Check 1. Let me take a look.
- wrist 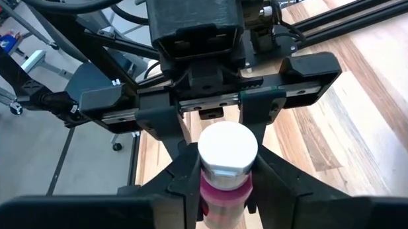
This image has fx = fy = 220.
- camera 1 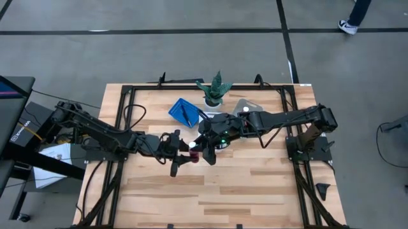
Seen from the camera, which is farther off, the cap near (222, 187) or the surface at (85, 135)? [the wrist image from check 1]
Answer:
surface at (85, 135)
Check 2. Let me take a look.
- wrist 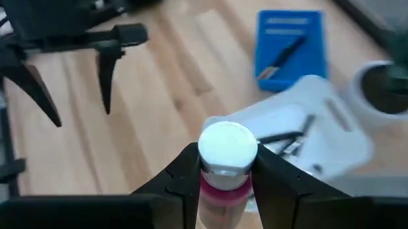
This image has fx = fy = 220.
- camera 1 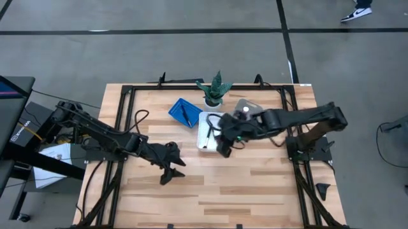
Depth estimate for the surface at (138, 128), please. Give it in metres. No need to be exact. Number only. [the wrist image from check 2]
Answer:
0.41
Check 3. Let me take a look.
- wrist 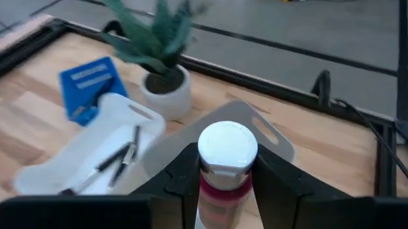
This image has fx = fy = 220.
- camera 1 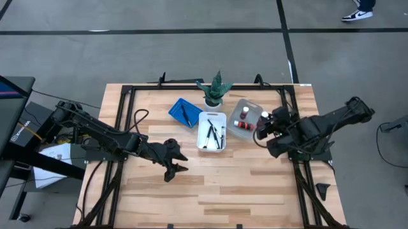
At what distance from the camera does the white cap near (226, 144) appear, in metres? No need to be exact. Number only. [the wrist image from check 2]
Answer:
0.10
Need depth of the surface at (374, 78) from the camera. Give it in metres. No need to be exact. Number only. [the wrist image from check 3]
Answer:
1.65
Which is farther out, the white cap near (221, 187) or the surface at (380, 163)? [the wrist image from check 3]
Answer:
surface at (380, 163)
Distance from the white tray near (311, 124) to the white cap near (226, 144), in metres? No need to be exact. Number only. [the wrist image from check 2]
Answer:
0.32
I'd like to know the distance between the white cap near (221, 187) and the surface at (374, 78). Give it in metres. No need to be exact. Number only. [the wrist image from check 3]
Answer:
2.06
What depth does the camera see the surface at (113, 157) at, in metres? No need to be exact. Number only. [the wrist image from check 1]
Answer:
1.77
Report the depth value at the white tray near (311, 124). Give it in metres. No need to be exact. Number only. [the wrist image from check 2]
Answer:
0.37
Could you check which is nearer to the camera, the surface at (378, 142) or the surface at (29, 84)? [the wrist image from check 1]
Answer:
surface at (378, 142)
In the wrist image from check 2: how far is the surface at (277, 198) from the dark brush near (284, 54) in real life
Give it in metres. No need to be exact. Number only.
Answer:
0.40
